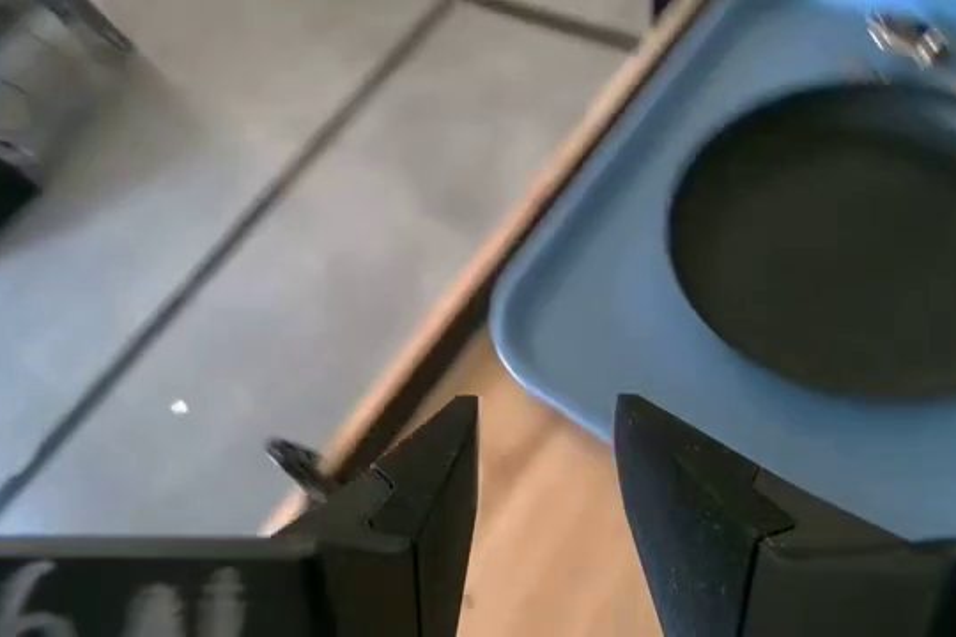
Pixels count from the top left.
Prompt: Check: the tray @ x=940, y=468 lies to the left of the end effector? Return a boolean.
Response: False

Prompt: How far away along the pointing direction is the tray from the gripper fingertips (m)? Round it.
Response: 0.20 m.

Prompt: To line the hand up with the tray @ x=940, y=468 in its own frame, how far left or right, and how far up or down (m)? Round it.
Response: 0.25 m right / 0.14 m down.

